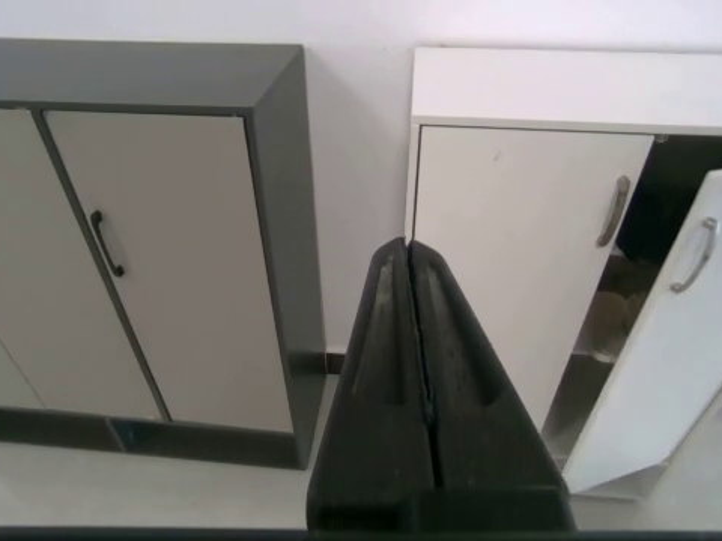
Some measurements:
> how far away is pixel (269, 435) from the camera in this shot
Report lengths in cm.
94.1 centimetres
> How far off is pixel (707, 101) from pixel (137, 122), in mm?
639 millimetres
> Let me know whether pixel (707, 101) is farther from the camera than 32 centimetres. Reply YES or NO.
YES
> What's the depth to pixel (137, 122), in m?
0.560 metres
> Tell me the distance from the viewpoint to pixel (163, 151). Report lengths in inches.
22.8 inches
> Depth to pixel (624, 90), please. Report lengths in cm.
58.7 centimetres
